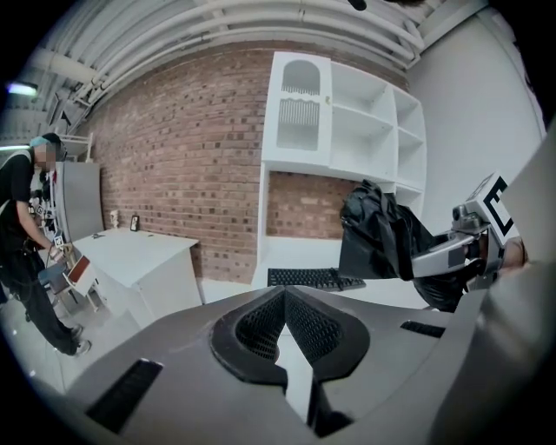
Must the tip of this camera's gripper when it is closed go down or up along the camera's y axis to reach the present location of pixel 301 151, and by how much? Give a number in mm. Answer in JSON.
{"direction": "up", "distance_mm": 355}

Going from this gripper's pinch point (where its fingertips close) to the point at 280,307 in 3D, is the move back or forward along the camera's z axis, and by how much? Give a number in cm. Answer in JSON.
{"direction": "back", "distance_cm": 1.9}

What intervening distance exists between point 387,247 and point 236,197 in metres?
0.89

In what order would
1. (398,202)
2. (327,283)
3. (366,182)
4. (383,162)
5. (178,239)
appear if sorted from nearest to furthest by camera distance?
(366,182) → (327,283) → (383,162) → (398,202) → (178,239)

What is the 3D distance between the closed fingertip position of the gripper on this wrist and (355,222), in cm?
11.9

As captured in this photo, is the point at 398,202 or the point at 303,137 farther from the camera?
the point at 398,202

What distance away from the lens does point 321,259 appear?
77.2 centimetres

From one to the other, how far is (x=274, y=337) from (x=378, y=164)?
0.96 metres

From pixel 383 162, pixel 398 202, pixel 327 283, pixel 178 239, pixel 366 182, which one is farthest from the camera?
pixel 178 239

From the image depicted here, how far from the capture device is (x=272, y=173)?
0.84m

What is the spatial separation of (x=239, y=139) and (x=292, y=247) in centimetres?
82.0

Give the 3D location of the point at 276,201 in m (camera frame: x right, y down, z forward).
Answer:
(-0.043, -0.140, 0.889)

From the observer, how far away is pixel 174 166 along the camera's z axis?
0.80 m

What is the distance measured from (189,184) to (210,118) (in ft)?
1.68

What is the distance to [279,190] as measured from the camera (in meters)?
0.87

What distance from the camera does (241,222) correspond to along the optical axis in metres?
0.92

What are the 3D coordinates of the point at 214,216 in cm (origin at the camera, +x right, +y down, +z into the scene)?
(-50.6, -3.5, 90.2)

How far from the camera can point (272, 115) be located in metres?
0.48

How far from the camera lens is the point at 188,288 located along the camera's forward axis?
79.0 centimetres

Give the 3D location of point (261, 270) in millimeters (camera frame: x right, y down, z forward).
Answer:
(-106, 237, 608)

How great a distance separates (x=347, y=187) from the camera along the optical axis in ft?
2.88

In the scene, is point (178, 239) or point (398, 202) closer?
point (398, 202)

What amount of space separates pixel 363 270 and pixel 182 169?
3.877 ft

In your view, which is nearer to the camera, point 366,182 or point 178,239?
point 366,182

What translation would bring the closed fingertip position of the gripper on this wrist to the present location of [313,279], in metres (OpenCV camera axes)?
(0.120, 0.192, 0.415)

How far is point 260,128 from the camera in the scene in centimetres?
77.3

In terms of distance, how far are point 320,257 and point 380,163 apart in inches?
27.53
